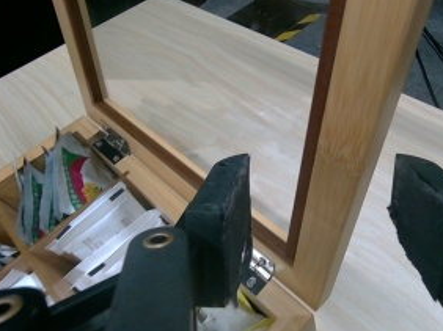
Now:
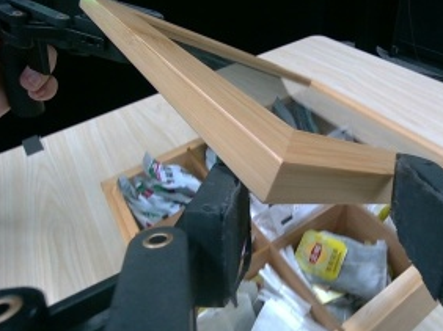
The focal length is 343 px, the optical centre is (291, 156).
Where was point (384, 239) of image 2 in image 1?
out of view
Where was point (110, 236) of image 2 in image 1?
out of view
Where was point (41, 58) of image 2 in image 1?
out of view
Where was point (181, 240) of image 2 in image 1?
on the gripper
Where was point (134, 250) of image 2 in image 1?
on the gripper
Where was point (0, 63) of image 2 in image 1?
out of view
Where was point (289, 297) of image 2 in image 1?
out of view
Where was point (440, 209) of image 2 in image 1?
on the gripper
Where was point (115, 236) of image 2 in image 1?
out of view
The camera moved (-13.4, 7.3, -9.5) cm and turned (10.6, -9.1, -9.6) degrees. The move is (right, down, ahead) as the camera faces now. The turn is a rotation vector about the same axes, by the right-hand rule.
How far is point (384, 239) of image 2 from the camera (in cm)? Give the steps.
In image 1: out of view, so can't triangulate
Depth ≈ 23.6 cm
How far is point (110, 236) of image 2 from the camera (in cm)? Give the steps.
In image 1: out of view, so can't triangulate
Depth ≈ 34.3 cm
